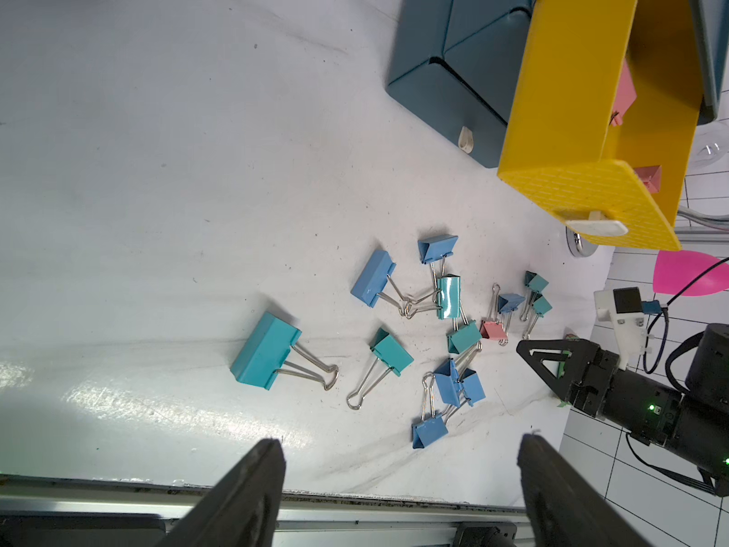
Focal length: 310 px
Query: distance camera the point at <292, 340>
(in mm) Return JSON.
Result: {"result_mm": 265}
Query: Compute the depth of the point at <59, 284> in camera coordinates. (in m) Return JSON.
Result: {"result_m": 0.198}
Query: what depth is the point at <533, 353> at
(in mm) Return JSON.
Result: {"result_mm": 332}
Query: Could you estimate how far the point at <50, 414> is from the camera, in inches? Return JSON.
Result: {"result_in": 8.0}
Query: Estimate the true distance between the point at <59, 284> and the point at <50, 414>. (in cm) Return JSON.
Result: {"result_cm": 7.3}
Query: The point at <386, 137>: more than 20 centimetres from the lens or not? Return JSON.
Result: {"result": true}
